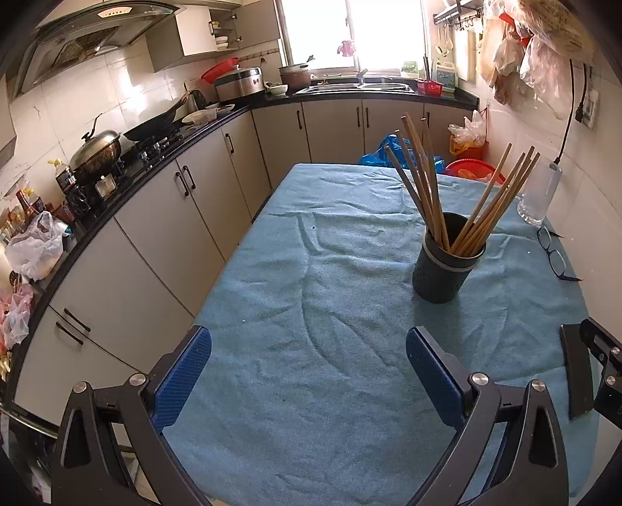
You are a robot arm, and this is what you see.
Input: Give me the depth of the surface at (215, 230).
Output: Maybe 1.22 m.
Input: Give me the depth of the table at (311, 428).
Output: Maybe 0.21 m.
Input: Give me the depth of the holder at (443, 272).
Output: Maybe 0.25 m.
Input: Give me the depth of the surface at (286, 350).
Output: Maybe 0.28 m.
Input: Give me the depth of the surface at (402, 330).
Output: Maybe 0.28 m.
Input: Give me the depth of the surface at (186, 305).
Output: Maybe 1.04 m.
